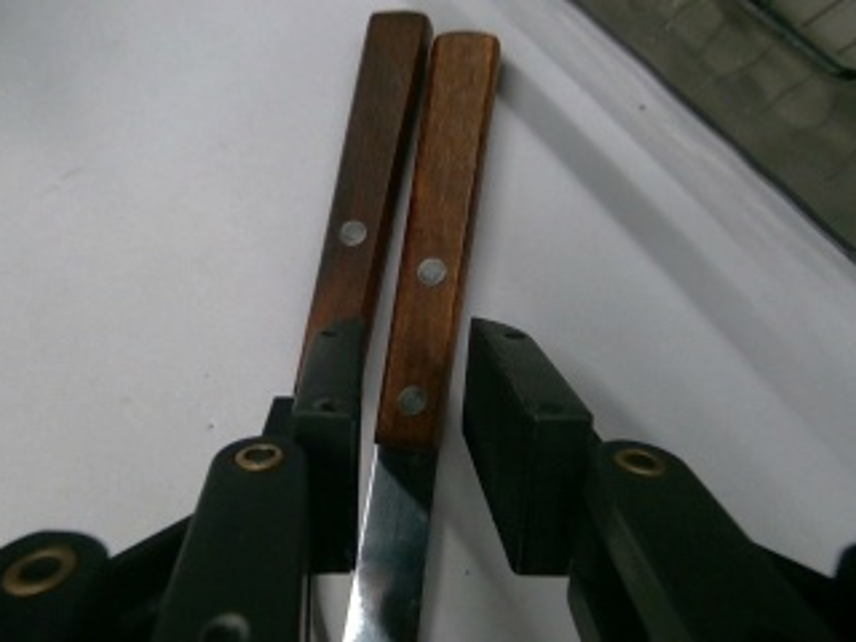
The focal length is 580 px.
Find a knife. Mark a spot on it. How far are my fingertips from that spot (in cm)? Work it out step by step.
Where the fingertips would meet: at (403, 355), depth ≈ 11.2 cm
Knife: at (383, 608), depth ≈ 9.2 cm
Forward = object depth − fingertip depth = 9.2 − 11.2 = -2.0 cm
Right of the fingertips ≈ -0.5 cm
Down from the fingertips ≈ 3.9 cm
Total distance = √(forward² + right² + down²) = √((-2.0)² + (-0.5)² + 3.9²) = 4.4 cm
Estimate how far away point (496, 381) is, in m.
0.083
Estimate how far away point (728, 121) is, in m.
0.127
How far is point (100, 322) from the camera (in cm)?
14.4
